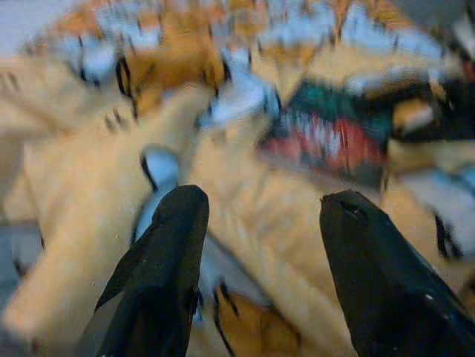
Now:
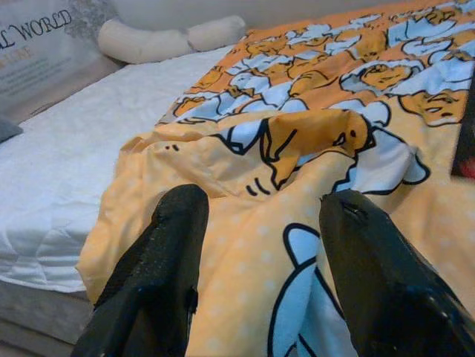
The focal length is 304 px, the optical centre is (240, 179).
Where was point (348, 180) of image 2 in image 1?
[209, 114]
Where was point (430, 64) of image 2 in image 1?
[286, 22]
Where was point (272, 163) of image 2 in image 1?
[132, 96]
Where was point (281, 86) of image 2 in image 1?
[150, 35]
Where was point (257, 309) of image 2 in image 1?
[114, 226]
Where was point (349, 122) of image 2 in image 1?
[208, 56]
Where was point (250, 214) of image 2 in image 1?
[108, 143]
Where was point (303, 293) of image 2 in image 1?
hidden
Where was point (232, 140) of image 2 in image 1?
[85, 70]
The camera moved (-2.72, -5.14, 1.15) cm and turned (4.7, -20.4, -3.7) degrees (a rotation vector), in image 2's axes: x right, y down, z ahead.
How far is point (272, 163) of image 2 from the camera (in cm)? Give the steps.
Same point in image 1: (132, 96)
Lens distortion: small
Corrected for the turn = (132, 96) rotated by (-4.7, 20.4, 3.7) degrees = (250, 123)
Parallax in y = 123 - 163 = -40 px
Pixels from centre = 123 - 179 = -56 px
Depth = (focal length × move down - pixels from centre × move ahead) / parallax = (304 × (-5.14) - (-56) × 1.15) / (-40) = (-1562.56 - (-64.4)) / (-40) = -1498.16 / (-40) = 37.5 cm
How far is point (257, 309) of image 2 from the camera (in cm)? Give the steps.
Same point in image 1: (114, 226)
Lens distortion: small
Corrected for the turn = (114, 226) rotated by (-4.7, 20.4, 3.7) degrees = (225, 243)
Parallax in y = 243 - 309 = -66 px
Pixels from centre = 243 - 179 = 64 px
Depth = (focal length × move down - pixels from centre × move ahead) / parallax = (304 × (-5.14) - 64 × 1.15) / (-66) = (-1562.56 - 73.6) / (-66) = -1636.16 / (-66) = 24.8 cm
